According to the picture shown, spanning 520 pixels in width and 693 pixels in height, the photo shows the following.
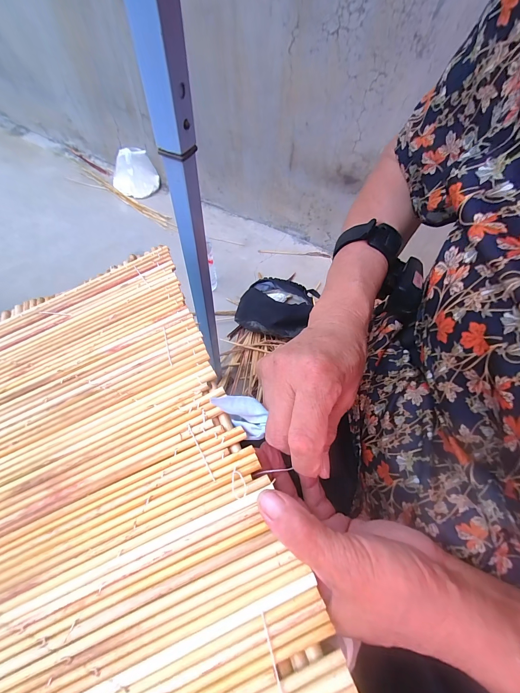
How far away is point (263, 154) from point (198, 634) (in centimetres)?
114.9

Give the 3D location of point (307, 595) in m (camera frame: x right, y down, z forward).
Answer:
(0.027, 0.139, 0.157)

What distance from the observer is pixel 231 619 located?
6.26 inches

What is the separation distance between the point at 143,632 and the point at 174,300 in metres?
0.247

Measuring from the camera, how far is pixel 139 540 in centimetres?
18.6

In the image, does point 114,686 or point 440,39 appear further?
point 440,39

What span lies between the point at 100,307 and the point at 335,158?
2.829 ft

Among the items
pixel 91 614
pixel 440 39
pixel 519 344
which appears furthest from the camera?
pixel 440 39

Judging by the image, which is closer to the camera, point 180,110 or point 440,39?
point 180,110

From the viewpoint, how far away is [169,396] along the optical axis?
236mm

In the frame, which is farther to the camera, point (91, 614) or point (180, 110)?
point (180, 110)

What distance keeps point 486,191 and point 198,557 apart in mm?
278

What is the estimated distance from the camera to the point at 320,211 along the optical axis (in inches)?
39.16

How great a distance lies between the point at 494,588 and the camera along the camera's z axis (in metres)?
0.164

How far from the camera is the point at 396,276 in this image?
282 millimetres

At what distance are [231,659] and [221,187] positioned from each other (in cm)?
126.7

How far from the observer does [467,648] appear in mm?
141

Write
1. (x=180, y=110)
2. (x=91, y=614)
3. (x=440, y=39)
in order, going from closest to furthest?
(x=91, y=614)
(x=180, y=110)
(x=440, y=39)

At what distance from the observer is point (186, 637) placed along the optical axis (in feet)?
0.520

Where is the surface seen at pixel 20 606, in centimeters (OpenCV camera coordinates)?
(-15.2, 16.5, 17.9)

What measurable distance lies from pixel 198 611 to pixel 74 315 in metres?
0.285

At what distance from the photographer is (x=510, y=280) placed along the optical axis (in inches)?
5.22

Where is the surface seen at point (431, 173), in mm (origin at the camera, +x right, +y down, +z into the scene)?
(146, -147, 240)
